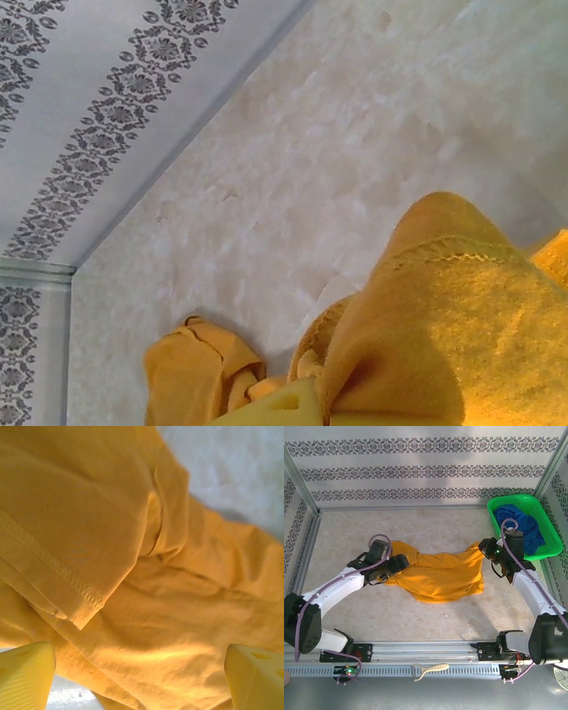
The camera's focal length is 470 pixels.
The camera sees point (356,138) at a depth of 36 cm.
The camera sees point (348,292) at a depth of 33 cm.
The camera sees point (250,14) at a depth of 49 cm.
The camera sees point (346,409) at a depth of 7 cm.
The camera sees point (462,81) at a depth of 29 cm.
The camera sees point (463,362) at a depth of 7 cm.
